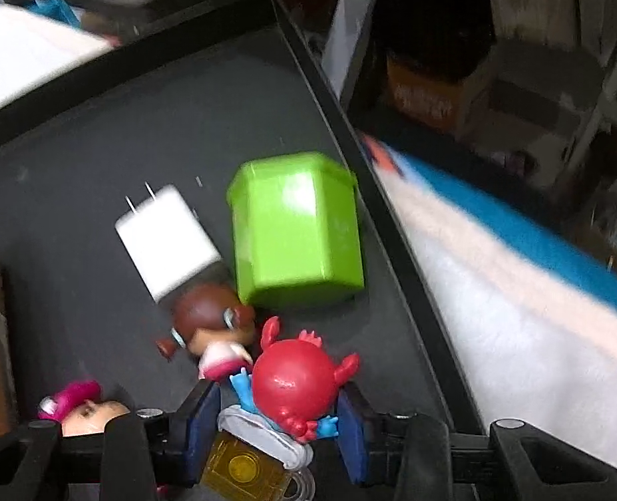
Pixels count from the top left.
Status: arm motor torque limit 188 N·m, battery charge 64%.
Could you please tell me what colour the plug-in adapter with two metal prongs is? The plug-in adapter is white.
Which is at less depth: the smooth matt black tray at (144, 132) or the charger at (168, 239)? the charger
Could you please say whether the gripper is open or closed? It's open.
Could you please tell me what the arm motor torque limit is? The arm motor torque limit is 188 N·m.
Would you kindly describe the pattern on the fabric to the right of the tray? Broad bands of colour
